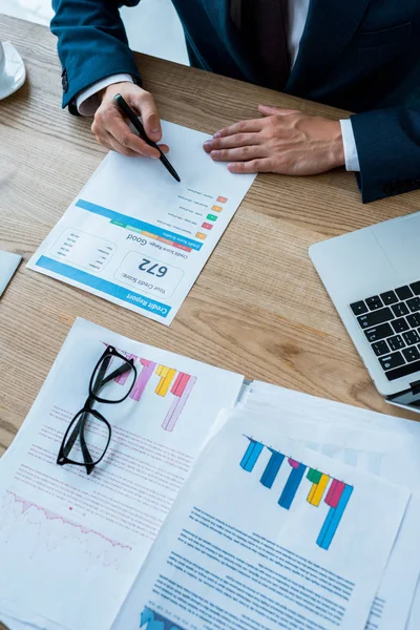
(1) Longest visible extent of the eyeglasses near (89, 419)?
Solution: about 13.0 centimetres
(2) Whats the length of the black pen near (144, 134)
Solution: about 13.5 centimetres
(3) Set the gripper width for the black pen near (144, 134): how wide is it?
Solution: about 0.8 centimetres
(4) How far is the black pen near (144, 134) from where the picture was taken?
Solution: about 105.7 centimetres
